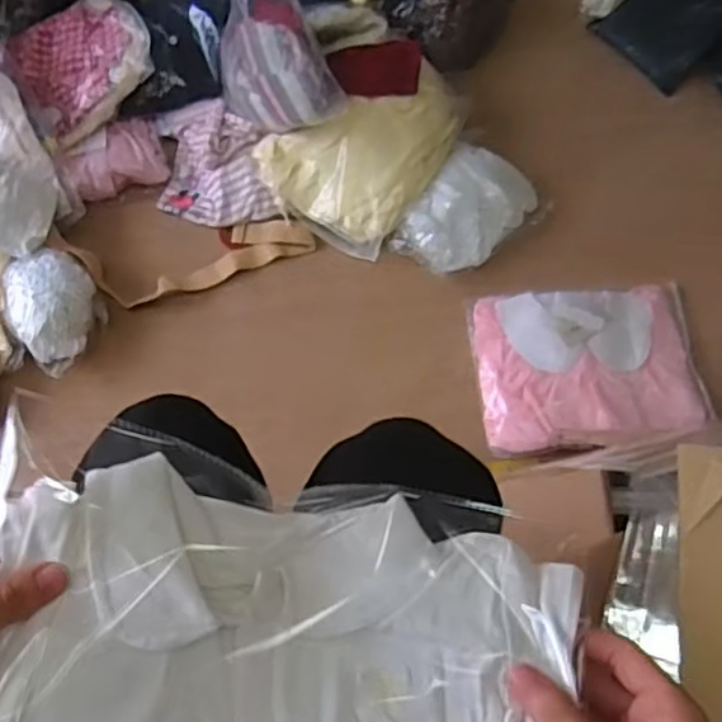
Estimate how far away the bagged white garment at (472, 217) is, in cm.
117.0
